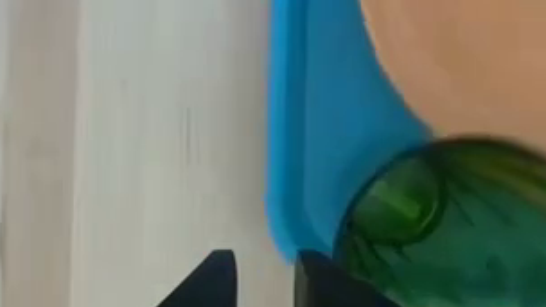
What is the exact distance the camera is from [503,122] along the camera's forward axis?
0.35 meters

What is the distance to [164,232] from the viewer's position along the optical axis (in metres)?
0.37

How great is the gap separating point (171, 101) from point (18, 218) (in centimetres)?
13.1

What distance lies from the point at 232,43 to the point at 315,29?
0.05 m

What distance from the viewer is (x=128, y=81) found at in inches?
14.41

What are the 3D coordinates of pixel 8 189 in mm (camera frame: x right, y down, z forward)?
(-178, 24, 372)

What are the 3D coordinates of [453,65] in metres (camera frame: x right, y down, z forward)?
(0.103, -0.050, 0.351)

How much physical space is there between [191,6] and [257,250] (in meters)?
0.16

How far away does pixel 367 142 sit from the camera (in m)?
0.36

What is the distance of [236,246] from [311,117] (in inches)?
3.72

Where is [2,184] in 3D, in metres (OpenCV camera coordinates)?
(-0.182, 0.020, 0.372)

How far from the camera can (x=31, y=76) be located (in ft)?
1.21

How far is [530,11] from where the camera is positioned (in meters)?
0.35

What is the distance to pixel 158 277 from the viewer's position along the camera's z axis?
0.37 meters

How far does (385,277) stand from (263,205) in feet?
0.30

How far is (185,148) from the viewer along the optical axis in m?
0.37

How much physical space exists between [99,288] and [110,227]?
0.04 metres

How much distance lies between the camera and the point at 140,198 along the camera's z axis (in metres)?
0.37
